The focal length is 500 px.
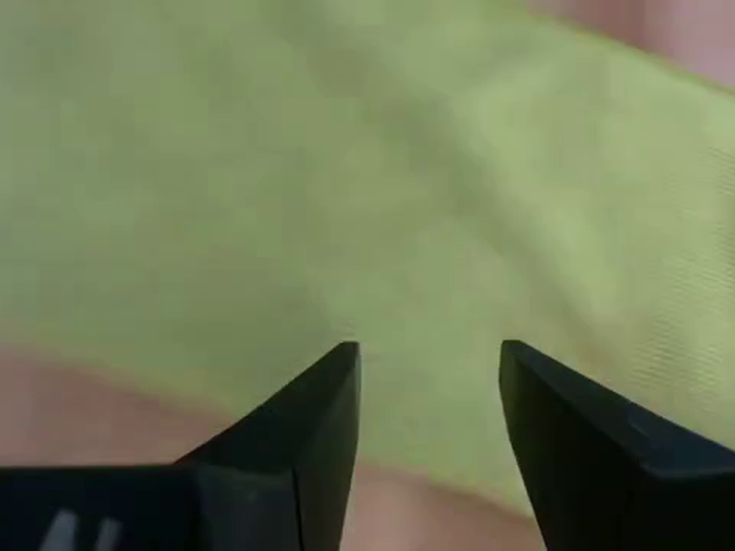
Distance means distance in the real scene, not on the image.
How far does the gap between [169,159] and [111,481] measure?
130mm

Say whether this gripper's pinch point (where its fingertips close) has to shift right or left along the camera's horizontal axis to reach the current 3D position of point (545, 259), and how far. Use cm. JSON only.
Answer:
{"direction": "right", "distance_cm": 4.3}

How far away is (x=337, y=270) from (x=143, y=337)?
57 mm

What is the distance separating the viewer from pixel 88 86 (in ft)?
0.496

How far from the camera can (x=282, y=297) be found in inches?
5.72

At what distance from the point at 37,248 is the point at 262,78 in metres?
0.082

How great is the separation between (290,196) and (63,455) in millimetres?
92

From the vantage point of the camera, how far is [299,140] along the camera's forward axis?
15.6cm

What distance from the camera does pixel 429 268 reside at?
0.153 metres

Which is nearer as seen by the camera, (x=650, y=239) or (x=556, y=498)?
(x=556, y=498)

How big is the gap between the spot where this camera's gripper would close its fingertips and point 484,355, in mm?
46

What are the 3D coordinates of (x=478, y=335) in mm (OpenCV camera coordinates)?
(34, 18, 151)

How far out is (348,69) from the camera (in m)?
0.163

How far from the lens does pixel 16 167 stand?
5.66 inches

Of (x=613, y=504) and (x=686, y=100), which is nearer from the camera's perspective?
(x=613, y=504)

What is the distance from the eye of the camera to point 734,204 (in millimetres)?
172

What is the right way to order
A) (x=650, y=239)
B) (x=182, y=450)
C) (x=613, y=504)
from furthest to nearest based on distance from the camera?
(x=650, y=239) > (x=182, y=450) > (x=613, y=504)

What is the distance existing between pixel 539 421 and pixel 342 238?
0.282 ft

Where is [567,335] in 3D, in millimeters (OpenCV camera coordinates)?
(63, 19, 154)

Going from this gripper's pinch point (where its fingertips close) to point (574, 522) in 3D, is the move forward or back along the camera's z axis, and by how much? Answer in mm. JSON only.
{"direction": "back", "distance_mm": 37}

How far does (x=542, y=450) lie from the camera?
8.2 cm

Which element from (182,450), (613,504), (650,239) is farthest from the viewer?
(650,239)

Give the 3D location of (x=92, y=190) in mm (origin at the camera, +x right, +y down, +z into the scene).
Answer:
(-79, -24, 145)

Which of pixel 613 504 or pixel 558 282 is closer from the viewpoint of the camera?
pixel 613 504

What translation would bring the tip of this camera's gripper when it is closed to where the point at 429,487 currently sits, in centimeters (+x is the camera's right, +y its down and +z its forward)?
(0.3, 4.1, 3.1)

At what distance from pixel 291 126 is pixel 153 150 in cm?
4.1

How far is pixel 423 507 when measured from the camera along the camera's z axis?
0.453 feet
